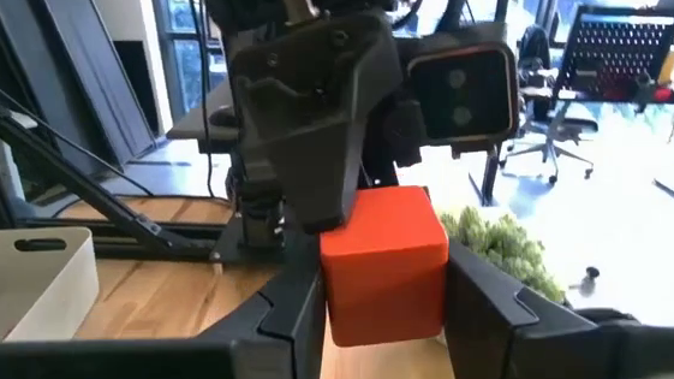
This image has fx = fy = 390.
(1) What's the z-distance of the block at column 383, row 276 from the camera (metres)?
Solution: 0.091 metres
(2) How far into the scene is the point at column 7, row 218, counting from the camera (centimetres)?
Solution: 52.3 centimetres
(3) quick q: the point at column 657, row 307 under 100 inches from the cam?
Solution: Yes
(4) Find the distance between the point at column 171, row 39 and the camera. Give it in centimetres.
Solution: 320.5 centimetres
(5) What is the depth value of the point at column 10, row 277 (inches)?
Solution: 18.2 inches
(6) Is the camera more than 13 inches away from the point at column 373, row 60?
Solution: No
